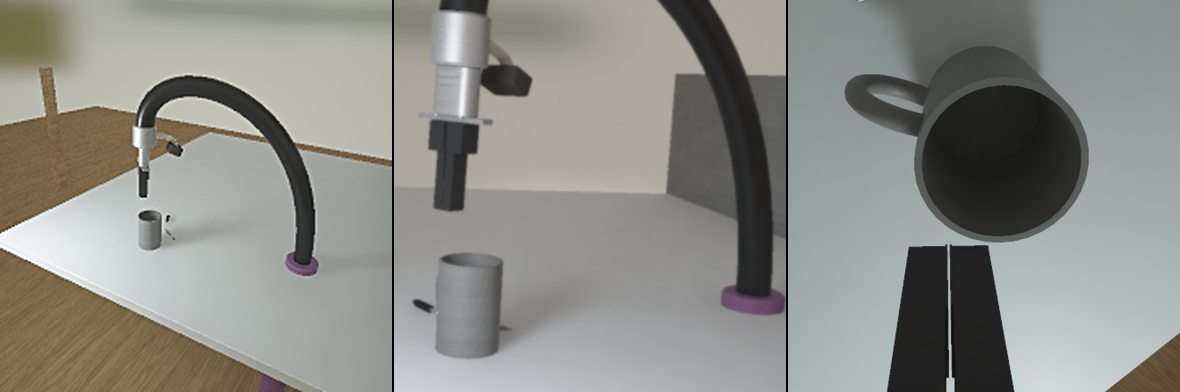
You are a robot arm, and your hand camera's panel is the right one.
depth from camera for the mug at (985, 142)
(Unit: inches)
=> 11.4in
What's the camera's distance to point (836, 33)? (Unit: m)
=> 0.262m
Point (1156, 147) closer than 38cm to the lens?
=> yes
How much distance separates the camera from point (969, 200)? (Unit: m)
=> 0.233m
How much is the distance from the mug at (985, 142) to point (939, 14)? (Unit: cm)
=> 7.5cm
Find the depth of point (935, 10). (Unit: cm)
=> 26.1cm
